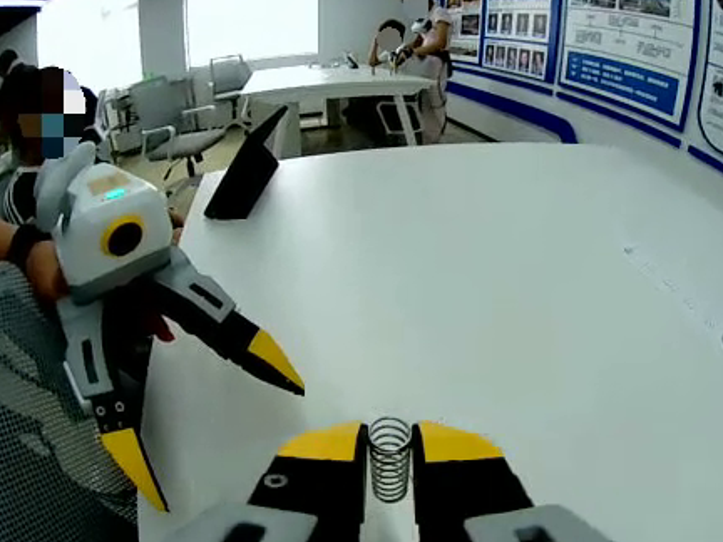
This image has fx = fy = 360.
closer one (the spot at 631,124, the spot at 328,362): spot at 328,362
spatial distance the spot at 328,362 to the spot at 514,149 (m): 0.71
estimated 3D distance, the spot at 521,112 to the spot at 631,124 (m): 1.19
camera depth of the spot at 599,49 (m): 1.68
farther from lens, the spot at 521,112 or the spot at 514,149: spot at 521,112
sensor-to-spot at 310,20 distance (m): 3.42
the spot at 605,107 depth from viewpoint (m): 1.85
